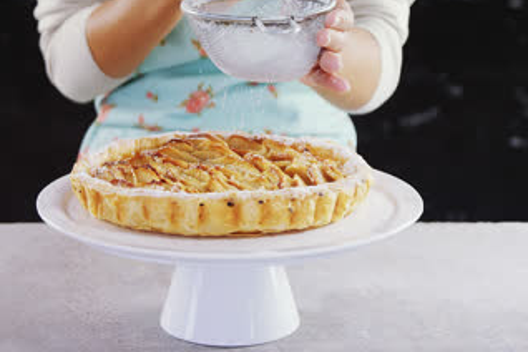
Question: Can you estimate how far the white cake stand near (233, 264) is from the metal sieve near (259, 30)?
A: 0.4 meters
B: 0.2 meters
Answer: B

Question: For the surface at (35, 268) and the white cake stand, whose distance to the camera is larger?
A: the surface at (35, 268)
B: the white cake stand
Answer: A

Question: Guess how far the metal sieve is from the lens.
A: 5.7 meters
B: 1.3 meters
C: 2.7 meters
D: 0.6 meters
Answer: B

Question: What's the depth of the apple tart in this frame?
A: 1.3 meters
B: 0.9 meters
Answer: A

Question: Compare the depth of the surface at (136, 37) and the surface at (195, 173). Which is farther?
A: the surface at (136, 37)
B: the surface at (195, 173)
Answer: A

